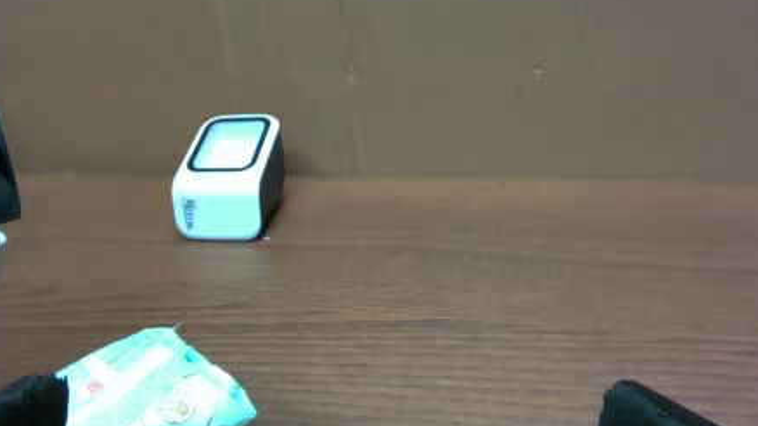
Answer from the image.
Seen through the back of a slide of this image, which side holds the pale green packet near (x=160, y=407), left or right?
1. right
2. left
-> 1
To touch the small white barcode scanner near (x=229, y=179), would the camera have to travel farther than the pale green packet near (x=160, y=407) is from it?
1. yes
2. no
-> 1
